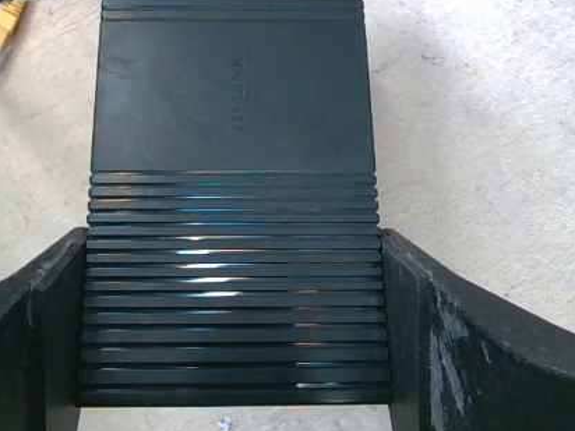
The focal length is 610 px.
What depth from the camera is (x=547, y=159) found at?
0.21 m

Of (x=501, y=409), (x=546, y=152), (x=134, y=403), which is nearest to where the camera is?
(x=501, y=409)

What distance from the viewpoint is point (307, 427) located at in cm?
21.7

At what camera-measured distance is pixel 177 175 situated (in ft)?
0.44

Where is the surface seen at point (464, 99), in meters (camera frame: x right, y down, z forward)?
(0.062, -0.041, 0.216)

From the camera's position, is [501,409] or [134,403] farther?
[134,403]

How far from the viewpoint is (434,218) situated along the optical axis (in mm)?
214

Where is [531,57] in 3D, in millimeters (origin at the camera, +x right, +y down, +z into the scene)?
(83, -55, 212)

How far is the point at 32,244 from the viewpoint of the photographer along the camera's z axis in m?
0.26

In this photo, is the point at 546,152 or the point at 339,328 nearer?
the point at 339,328

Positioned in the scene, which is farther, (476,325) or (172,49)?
(172,49)

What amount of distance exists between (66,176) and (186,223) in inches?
5.86

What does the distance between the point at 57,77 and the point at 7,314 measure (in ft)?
0.65

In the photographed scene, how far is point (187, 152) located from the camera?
0.447 feet

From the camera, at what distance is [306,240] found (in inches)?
5.30

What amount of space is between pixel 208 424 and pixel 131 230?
0.12 m

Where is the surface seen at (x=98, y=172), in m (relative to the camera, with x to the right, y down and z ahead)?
(-0.043, -0.010, 0.133)

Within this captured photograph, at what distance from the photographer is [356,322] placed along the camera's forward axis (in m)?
0.13

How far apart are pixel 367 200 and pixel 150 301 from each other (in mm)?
53

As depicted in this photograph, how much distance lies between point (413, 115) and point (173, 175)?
11.5 centimetres

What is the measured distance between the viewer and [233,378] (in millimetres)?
127

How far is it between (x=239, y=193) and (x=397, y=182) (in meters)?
0.10

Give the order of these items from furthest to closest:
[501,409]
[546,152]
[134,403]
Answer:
[546,152] > [134,403] > [501,409]
